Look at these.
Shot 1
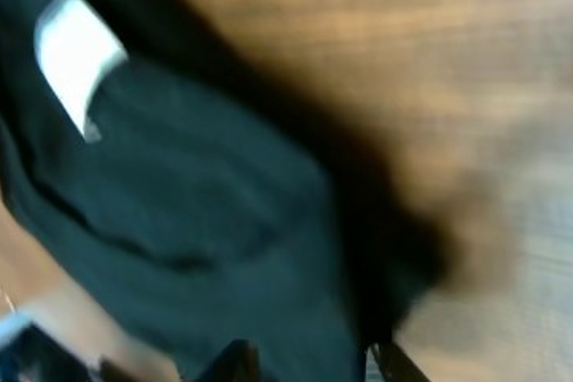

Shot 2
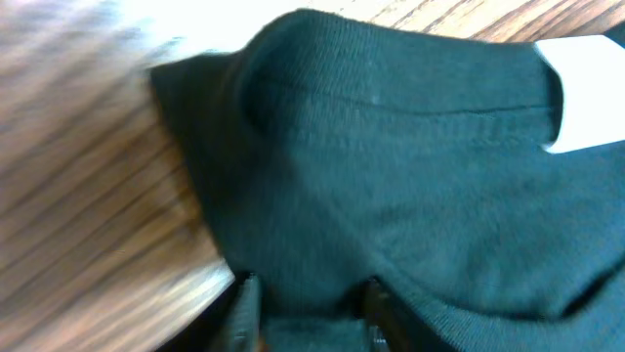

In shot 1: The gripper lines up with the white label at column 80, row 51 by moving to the left.
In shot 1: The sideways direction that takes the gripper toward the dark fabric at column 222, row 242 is left.
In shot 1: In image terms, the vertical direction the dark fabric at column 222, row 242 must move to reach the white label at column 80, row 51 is up.
